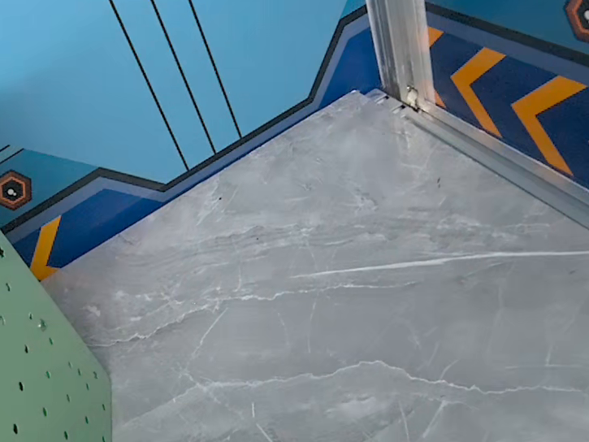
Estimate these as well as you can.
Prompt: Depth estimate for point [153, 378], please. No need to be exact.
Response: Looks like 19 in.

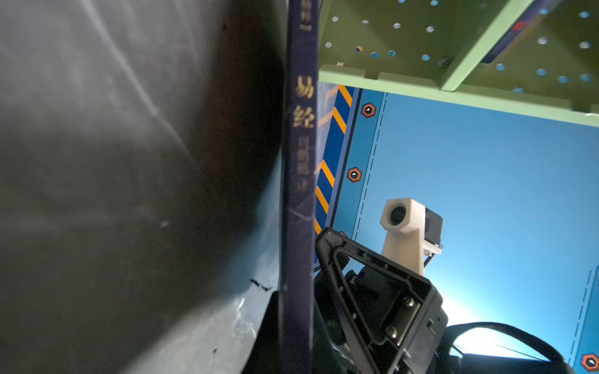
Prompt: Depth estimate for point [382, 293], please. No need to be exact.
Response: Looks like 6 in.

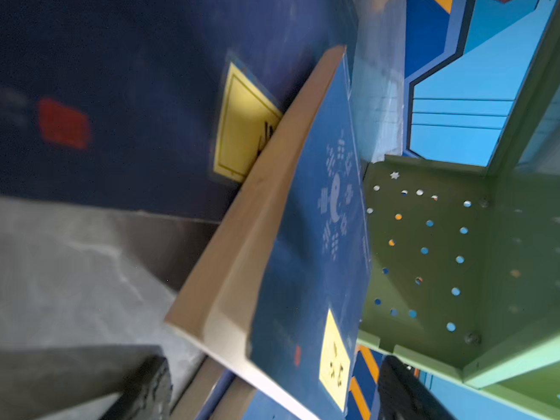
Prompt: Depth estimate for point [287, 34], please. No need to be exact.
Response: Looks like 4 in.

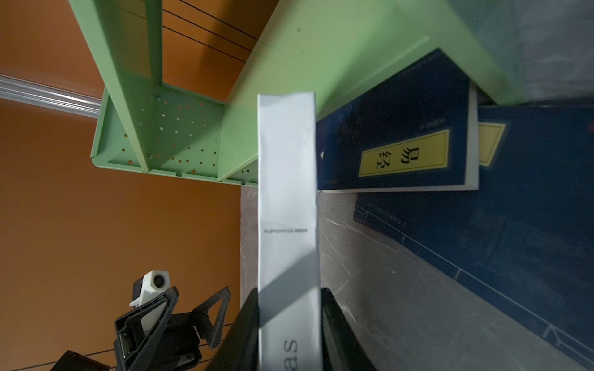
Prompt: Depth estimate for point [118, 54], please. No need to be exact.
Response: Looks like 6 in.

